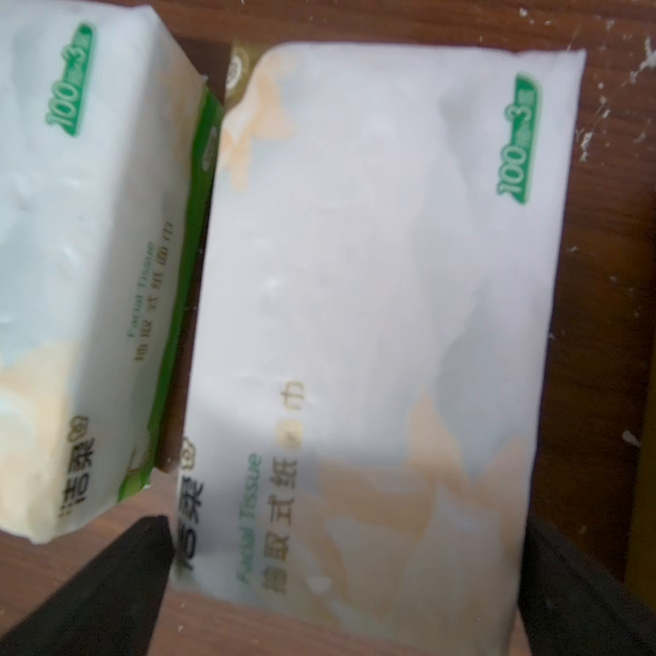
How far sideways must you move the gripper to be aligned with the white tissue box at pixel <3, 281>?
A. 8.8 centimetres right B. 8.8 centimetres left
B

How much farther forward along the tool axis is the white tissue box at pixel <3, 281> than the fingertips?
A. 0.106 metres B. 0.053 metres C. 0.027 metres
C

